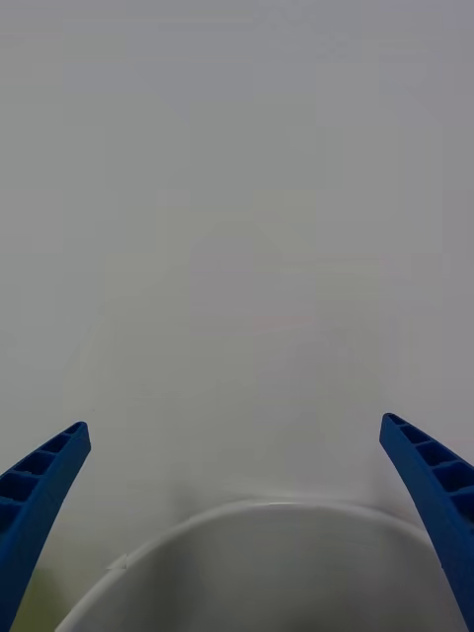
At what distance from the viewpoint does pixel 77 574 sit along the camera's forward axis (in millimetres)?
258

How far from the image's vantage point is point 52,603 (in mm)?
270
